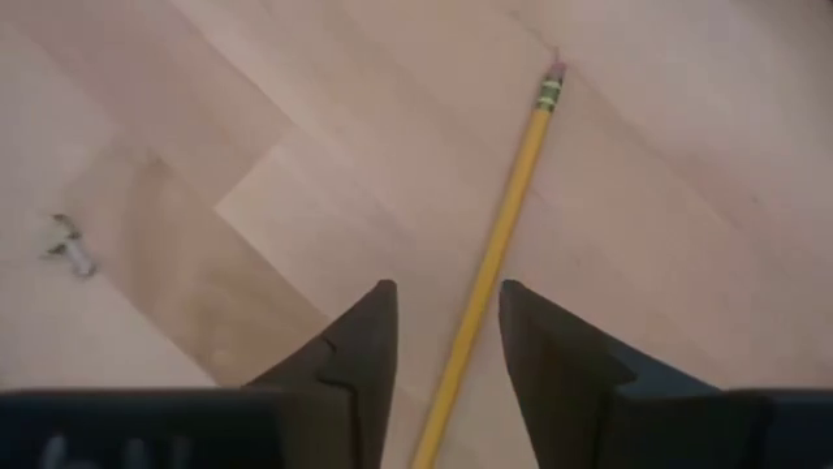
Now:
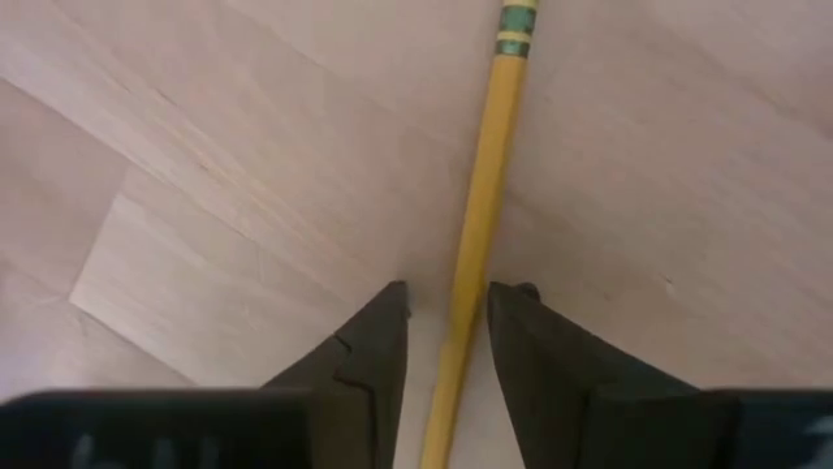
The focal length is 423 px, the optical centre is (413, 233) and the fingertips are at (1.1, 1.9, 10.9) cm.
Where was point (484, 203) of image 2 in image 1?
[511, 209]
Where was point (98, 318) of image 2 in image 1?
[231, 225]
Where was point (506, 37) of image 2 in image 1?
[543, 100]
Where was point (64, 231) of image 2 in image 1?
[228, 160]
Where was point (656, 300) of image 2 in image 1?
[608, 272]
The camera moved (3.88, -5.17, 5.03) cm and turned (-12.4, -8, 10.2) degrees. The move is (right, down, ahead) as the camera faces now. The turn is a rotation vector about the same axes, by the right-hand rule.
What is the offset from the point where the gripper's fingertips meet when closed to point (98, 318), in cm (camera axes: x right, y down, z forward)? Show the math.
Same point in image 1: (231, 225)
Lens distortion: small
Without the rotation = (231, 225) rotated by (12.4, 8, -10.2) degrees = (288, 161)
Disparity in x = 288 - 98 = 190 px
Pixels from centre = 288 - 413 = -125 px
Depth = (focal length * move right - pixels from centre * move ahead) / disparity = (423 * 3.88 - (-125) * 5.03) / 190 = (1641.24 - (-628.75)) / 190 = 2269.99 / 190 = 11.9 cm
Right of the camera = (x - centre x) * depth / focal length = (98 - 413) * 11.9 / 423 = -8.9 cm
Down from the camera = (y - centre y) * depth / focal length = (318 - 233) * 11.9 / 423 = 2.4 cm
From the fingertips = (right, down, depth) - fingertips = (-8.9, 2.4, 11.9) - (1.1, 1.9, 10.9) = (-10.0, 0.5, 1.0) cm
Would closing now pinch that exact spot? no
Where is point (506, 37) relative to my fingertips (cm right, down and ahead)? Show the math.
Same point in image 1: (543, 100)
Lens distortion: small
Without the rotation = (543, 100) rotated by (12.4, 8, -10.2) degrees = (590, -52)
Disparity in y = -52 - 37 = -89 px
Pixels from centre = -52 - 233 = -285 px
Depth = (focal length * move down - pixels from centre * move ahead) / disparity = (423 * (-5.17) - (-285) * 5.03) / (-89) = (-2186.91 - (-1433.55)) / (-89) = -753.36 / (-89) = 8.5 cm
Right of the camera = (x - centre x) * depth / focal length = (506 - 413) * 8.5 / 423 = 1.9 cm
Down from the camera = (y - centre y) * depth / focal length = (37 - 233) * 8.5 / 423 = -3.9 cm
From the fingertips = (right, down, depth) - fingertips = (1.9, -3.9, 8.5) - (1.1, 1.9, 10.9) = (0.8, -5.8, -2.4) cm
Would closing now pinch that exact spot? no
